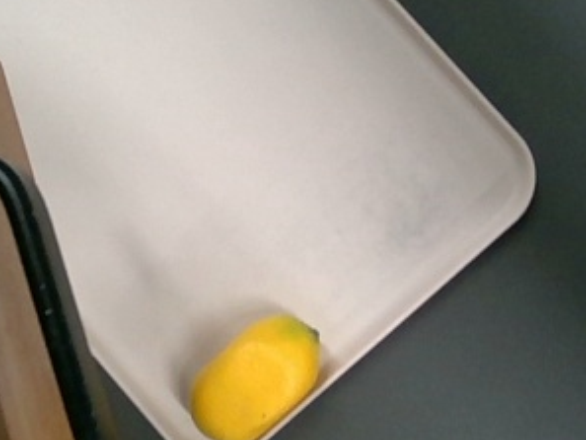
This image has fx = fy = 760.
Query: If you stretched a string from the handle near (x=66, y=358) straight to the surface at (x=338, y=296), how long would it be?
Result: About 27.7 cm
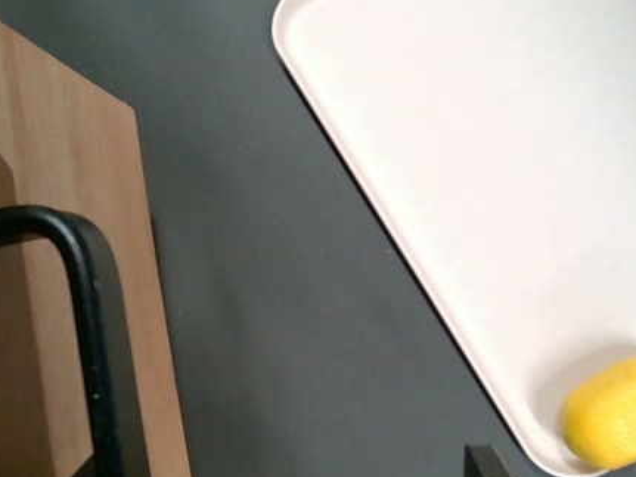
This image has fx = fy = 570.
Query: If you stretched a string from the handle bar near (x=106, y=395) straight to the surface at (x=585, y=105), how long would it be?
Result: About 35.6 cm
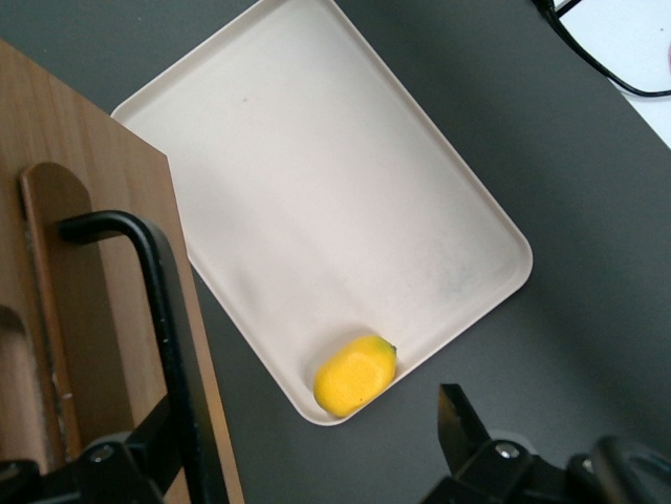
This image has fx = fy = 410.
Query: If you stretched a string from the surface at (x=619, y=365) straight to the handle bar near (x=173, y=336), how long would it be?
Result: About 41.6 cm
